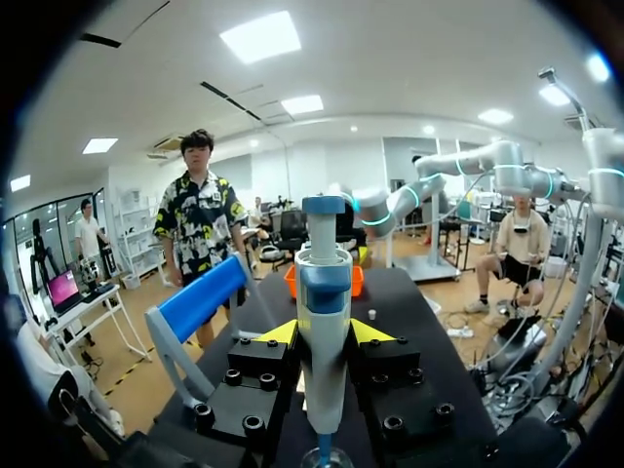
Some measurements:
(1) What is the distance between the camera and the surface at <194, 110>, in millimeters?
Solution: It's roughly 2085mm from the lens.
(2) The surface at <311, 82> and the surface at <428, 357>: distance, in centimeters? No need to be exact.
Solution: approx 295cm
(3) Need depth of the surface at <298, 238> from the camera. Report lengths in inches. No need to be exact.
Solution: The camera is 136in from the surface at <298, 238>.
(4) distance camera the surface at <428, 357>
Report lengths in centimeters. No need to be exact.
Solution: It's roughly 41cm from the lens.
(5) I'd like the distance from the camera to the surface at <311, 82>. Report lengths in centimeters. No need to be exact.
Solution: 210cm or so.
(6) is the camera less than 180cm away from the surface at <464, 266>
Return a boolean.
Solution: False
